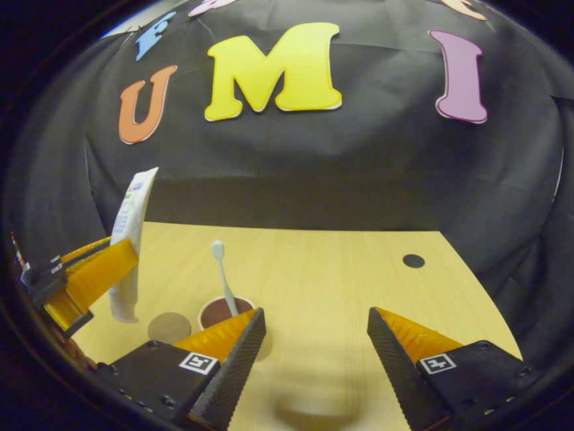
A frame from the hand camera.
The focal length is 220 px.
Question: camera to the desktop at (324, 262) distance pls
Answer: approx. 43.4 centimeters

Question: Pixel (450, 261) is less than 25 centimeters from camera, true?
Answer: nope

Question: Compute the depth of the round brown coaster at (169, 327) in camera coordinates.
Answer: approx. 27.5 centimeters

Question: Range to the brown cup at (217, 311)?
Answer: approx. 23.6 centimeters

